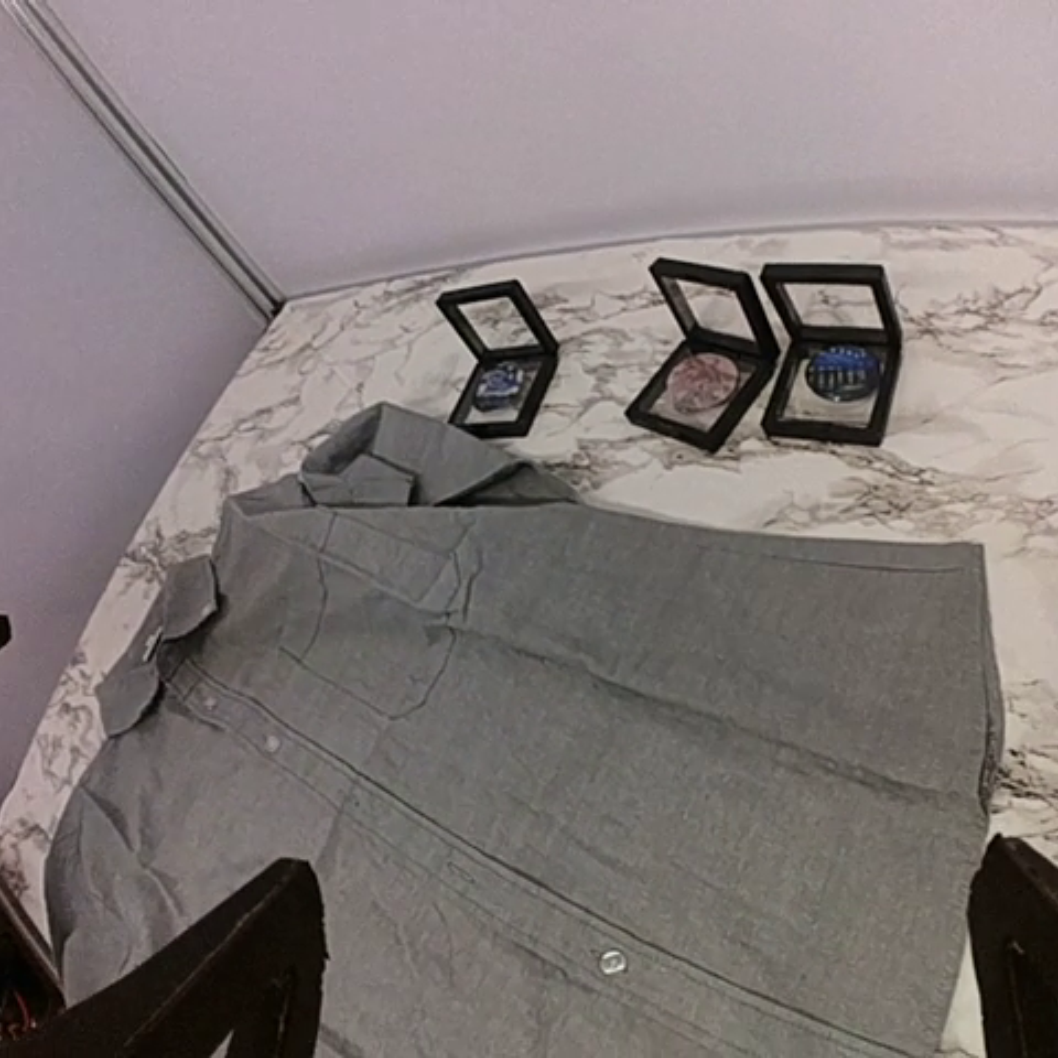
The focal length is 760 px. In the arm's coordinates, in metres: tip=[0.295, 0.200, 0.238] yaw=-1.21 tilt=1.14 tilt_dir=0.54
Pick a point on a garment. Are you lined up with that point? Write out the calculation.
Garment: at (631, 783)
Spot straight below the gripper: (845, 968)
Offset right in the picture ≈ -0.089 m
Offset up in the picture ≈ 0.096 m
Picture right, in the arm's axes = (cos(yaw), sin(yaw)) = (cos(-1.21), sin(-1.21)) = (0.353, -0.936)
Picture up, in the arm's axes = (-sin(yaw), cos(yaw)) = (0.936, 0.353)
Move = offset right × picture right + offset up × picture up = -0.089 × (0.353, -0.936) + 0.096 × (0.936, 0.353) = (0.058, 0.117) m
New position = tip + move = (0.295, 0.200) + (0.058, 0.117) = (0.353, 0.317) m
Length of the move = √(0.058² + 0.117²) = 0.131 m
Lined up (within 0.02 m)? 0.131 ≥ 0.02, so no
